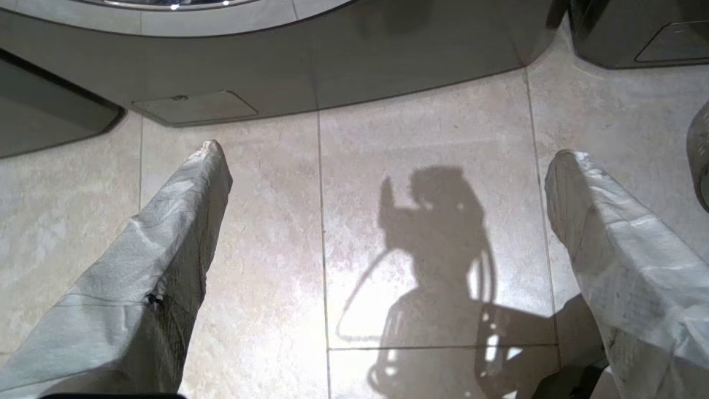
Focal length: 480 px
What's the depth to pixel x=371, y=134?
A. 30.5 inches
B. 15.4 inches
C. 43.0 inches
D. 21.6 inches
A
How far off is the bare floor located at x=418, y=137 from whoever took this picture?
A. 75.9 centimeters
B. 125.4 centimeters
A
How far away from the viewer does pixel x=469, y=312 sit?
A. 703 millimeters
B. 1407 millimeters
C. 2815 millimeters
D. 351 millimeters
A
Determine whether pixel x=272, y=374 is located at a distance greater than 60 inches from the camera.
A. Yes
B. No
B
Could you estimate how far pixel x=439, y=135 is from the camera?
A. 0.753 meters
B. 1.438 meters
A
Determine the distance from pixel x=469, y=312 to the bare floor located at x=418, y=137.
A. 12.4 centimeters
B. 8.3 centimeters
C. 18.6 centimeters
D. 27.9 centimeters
D
